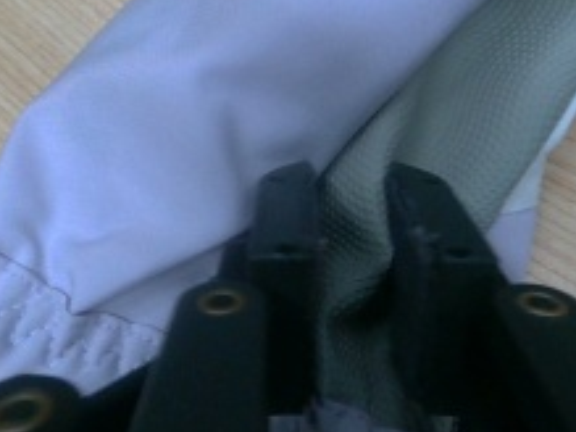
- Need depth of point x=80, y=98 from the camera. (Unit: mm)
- About 89 mm.
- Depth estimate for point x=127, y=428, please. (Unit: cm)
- About 6.6 cm.
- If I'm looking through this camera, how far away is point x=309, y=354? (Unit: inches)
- About 3.0 in.
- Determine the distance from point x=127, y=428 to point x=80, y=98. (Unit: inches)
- About 2.0 in.
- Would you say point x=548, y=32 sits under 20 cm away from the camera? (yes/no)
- Yes.
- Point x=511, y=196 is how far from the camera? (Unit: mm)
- About 109 mm.
